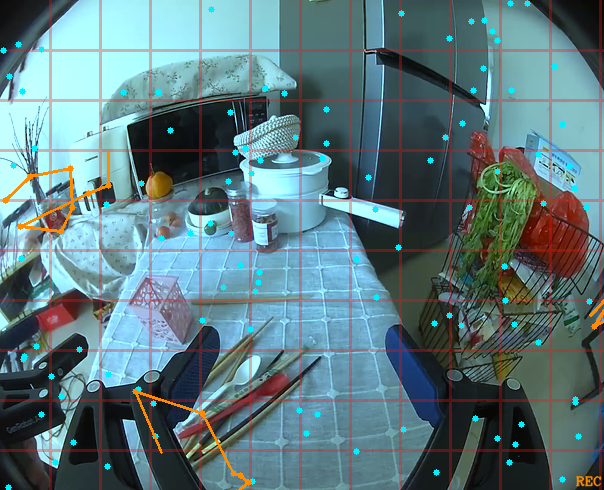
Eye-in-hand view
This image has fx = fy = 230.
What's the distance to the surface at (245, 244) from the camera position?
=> 57.2 centimeters
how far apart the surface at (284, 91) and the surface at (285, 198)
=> 66.1 centimeters
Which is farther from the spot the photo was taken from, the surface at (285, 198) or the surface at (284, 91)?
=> the surface at (284, 91)
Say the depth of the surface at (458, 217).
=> 108.9 centimeters
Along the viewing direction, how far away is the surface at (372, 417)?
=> 25.4 centimeters
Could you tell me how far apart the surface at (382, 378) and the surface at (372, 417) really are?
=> 6.5 centimeters
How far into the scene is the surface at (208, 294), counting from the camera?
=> 44.2 centimeters
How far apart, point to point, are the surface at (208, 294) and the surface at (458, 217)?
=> 129.3 centimeters
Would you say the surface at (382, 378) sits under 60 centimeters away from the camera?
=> yes
